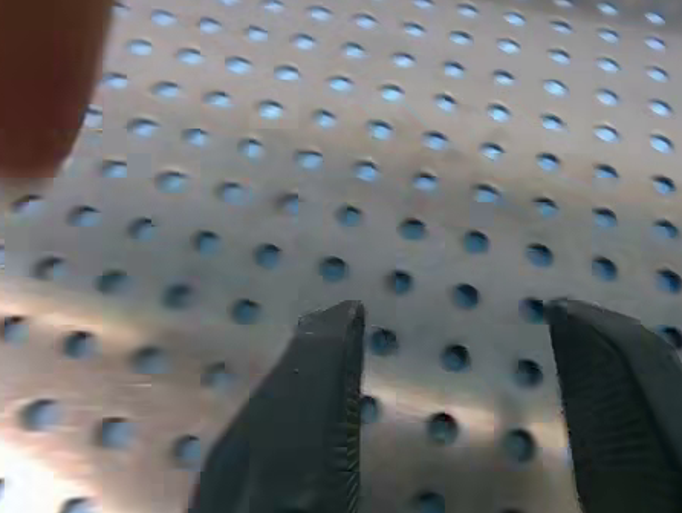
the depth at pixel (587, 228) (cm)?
About 15.9 centimeters.
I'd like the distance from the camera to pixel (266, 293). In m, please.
About 0.147 meters.
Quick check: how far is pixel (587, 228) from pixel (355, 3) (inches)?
About 4.7 inches.
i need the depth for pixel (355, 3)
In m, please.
About 0.216 meters.
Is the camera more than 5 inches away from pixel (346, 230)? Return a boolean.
True
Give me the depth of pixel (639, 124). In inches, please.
About 7.2 inches.
